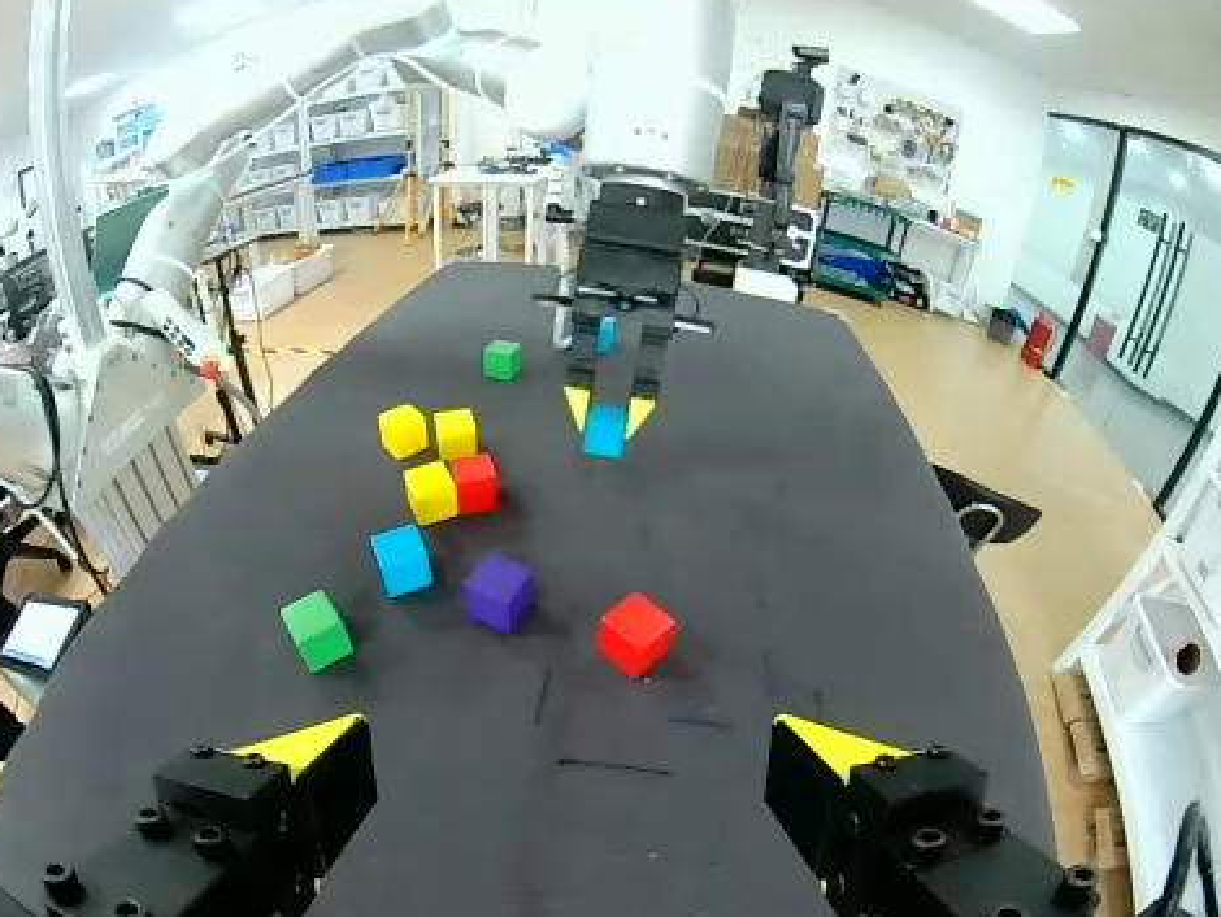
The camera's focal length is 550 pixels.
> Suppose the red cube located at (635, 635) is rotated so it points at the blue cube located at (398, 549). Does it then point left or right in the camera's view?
left
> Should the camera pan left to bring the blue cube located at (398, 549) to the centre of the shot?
yes
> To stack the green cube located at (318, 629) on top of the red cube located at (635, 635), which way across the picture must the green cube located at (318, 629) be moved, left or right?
right
